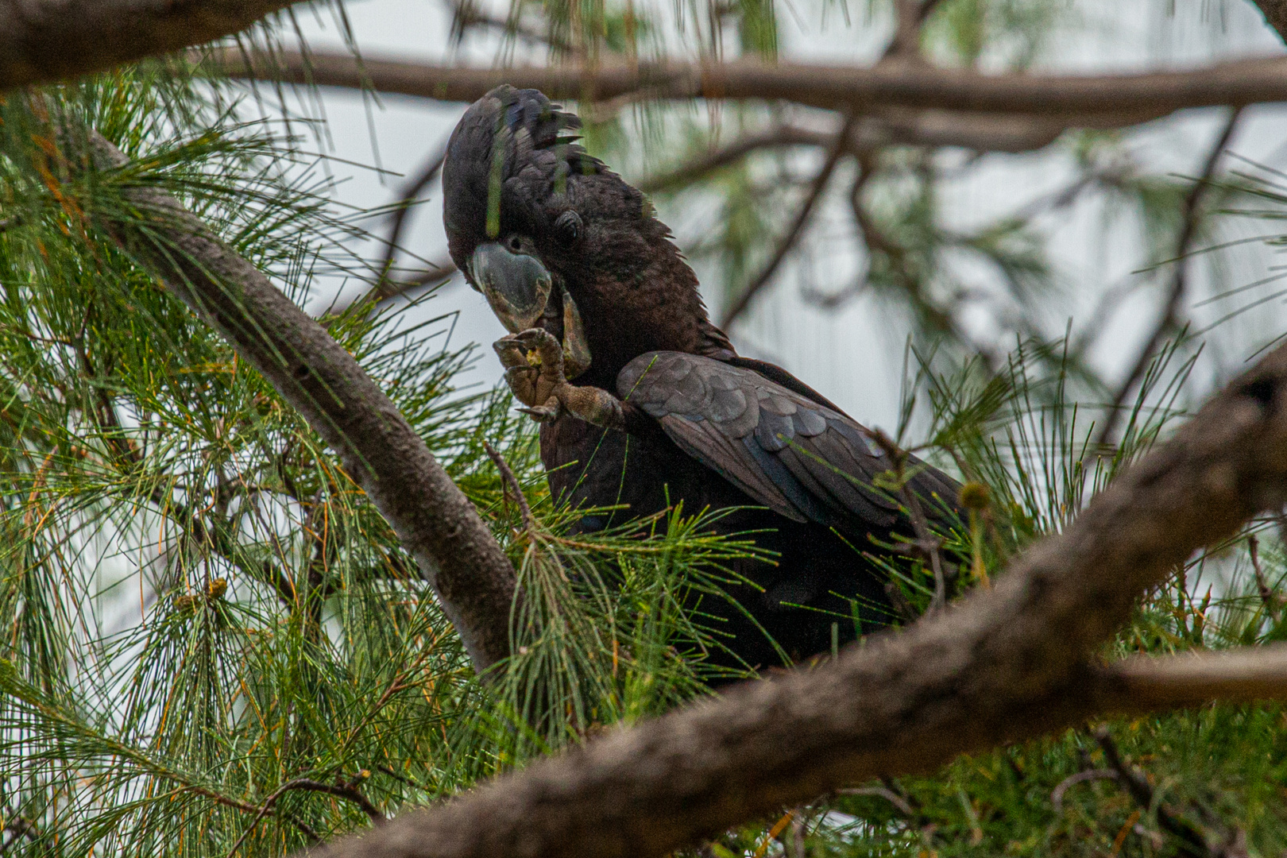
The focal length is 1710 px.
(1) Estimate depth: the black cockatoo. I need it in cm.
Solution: 97.8
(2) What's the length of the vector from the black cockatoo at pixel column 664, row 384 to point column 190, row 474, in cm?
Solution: 27.1
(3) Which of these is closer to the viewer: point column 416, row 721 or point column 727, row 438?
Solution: point column 416, row 721
